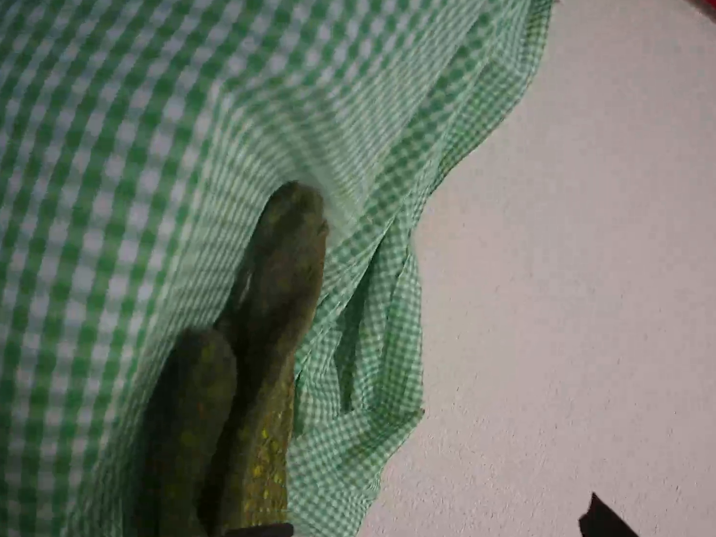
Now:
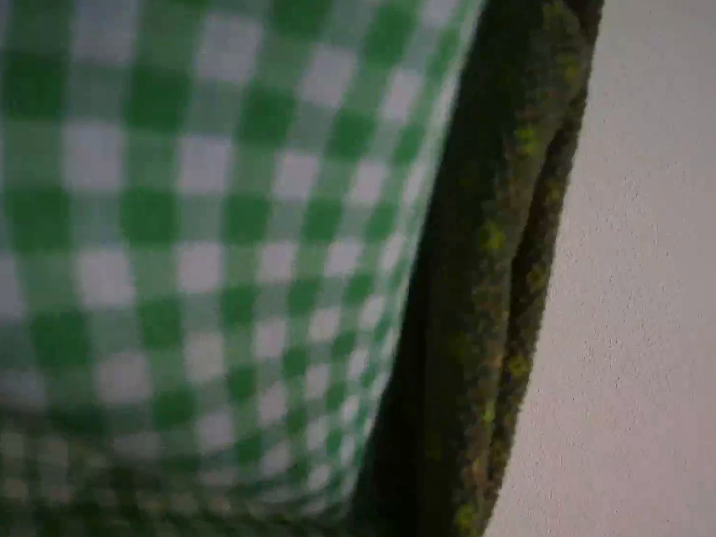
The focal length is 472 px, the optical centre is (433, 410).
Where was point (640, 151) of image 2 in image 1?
[626, 340]
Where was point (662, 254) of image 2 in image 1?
[670, 416]
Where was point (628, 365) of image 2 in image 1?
[662, 514]
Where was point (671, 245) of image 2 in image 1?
[676, 405]
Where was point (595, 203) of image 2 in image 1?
[595, 392]
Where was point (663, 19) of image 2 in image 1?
[624, 224]
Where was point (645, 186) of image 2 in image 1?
[638, 366]
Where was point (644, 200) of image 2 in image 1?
[640, 377]
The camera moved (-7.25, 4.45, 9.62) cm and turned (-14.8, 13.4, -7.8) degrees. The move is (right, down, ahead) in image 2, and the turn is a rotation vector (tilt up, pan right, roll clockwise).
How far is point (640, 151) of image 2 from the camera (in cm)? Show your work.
In image 1: (626, 340)
Lens distortion: too large to triangulate
Estimated depth ≈ 36.7 cm
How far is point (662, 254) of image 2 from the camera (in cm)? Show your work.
In image 1: (670, 416)
Lens distortion: too large to triangulate
Estimated depth ≈ 41.0 cm
